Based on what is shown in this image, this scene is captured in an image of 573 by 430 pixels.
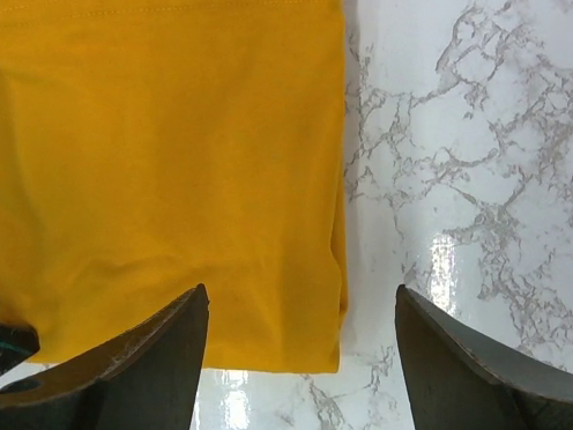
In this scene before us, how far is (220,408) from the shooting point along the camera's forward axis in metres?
0.231

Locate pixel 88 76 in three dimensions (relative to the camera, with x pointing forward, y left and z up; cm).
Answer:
(21.1, 9.0, 6.3)

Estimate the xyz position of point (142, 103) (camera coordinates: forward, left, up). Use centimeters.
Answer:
(20.9, 6.5, 5.0)

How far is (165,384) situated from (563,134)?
19.9cm

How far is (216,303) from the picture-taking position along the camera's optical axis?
0.216m

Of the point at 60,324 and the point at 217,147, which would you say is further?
the point at 60,324

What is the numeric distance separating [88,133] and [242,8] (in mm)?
90

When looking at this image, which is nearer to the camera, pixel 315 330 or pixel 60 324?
pixel 315 330

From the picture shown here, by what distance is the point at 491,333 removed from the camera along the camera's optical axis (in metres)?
0.206

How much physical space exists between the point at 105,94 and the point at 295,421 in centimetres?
18.1

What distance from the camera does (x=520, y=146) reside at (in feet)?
0.674

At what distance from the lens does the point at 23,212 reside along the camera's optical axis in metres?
0.230

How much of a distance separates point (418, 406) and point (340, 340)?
10.4 centimetres

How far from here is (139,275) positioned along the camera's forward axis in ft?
0.720

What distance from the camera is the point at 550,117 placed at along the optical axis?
0.203 metres

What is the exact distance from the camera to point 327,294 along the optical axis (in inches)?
8.09

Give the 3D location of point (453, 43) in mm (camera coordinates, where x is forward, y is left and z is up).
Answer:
(212, -79, 81)

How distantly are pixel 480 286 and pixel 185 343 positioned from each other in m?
0.147

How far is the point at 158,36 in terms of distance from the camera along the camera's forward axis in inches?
8.17

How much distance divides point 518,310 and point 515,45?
0.403ft
